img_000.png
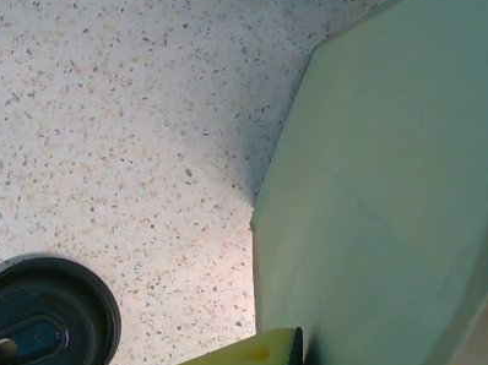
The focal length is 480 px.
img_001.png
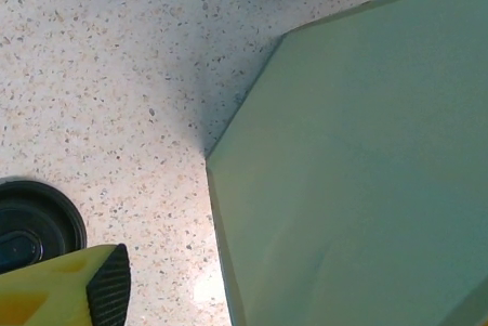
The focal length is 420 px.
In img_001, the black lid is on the left.
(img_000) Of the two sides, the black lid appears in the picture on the left.
